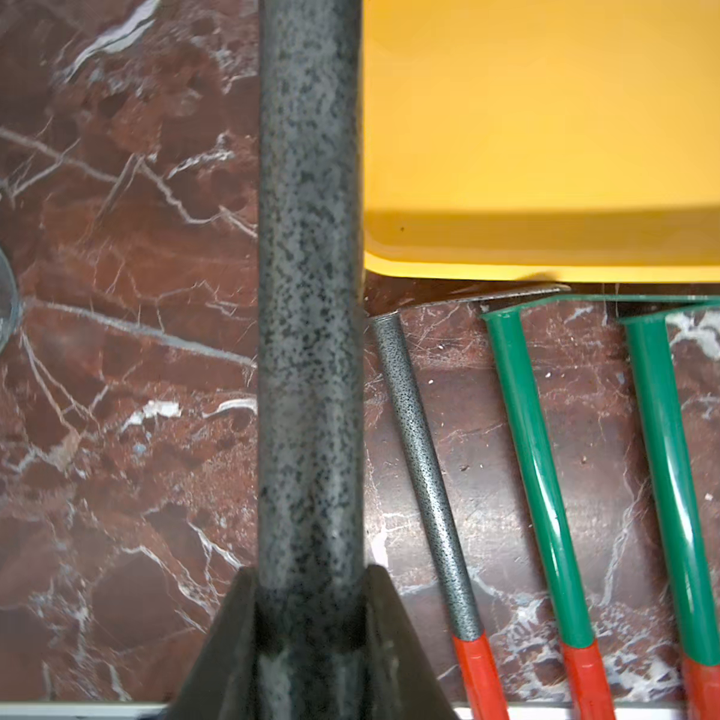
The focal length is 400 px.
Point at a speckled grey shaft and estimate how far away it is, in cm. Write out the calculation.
Pixel: (437, 518)
Edge pixels: (383, 315), (469, 640)
Size in the image = √((469 − 383)² + (640 − 315)²) = 336 px
Physical size ≈ 23.0 cm
Distance = focal length × physical size / size in the image = 400 × 23.0 / 336 = 27.4 cm
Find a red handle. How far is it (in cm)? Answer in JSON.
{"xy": [473, 651], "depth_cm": 29.4}
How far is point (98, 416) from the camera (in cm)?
33.5
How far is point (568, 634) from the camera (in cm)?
28.8
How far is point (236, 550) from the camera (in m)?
0.330
